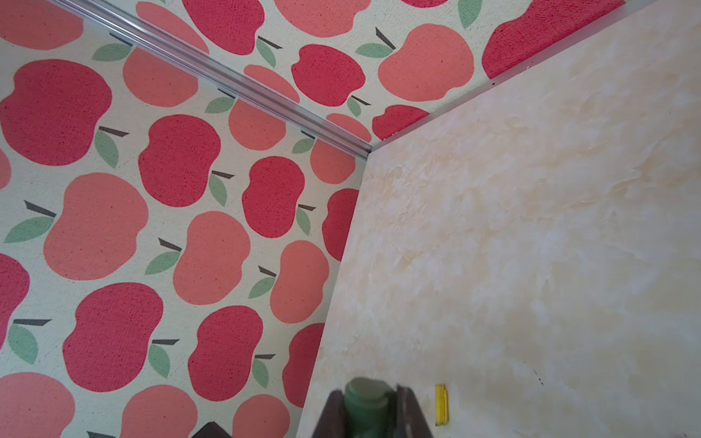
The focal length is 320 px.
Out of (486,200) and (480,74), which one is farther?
(480,74)

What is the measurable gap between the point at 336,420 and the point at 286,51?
2.154ft

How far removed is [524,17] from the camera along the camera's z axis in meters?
0.417

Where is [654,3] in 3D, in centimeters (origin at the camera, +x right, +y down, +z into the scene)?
(30.4, -20.0, 30.6)

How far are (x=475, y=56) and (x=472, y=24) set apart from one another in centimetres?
5.4

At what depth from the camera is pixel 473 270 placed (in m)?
0.398

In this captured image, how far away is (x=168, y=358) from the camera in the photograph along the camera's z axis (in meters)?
0.649

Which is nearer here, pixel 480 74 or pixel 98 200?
pixel 480 74

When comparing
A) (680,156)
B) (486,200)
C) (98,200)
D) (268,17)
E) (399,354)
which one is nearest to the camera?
(680,156)

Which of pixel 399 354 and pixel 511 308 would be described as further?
pixel 399 354

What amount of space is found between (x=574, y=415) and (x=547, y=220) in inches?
6.80

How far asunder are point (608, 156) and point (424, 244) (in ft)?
0.859

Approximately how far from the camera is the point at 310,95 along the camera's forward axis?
2.400 ft

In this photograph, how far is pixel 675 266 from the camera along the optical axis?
0.747 feet

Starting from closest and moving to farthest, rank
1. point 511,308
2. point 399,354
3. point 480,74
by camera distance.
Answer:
point 511,308
point 399,354
point 480,74

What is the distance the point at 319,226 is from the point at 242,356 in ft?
1.086

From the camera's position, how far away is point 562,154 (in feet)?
1.118

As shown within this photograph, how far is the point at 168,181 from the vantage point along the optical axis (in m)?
0.677

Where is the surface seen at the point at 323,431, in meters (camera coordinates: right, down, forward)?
(-0.007, 0.049, 0.077)

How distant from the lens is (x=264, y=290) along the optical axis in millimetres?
743

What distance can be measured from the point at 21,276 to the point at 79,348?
148 mm

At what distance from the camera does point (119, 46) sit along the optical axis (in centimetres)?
65.9

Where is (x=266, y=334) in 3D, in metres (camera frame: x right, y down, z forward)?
(-0.192, 0.249, 0.736)
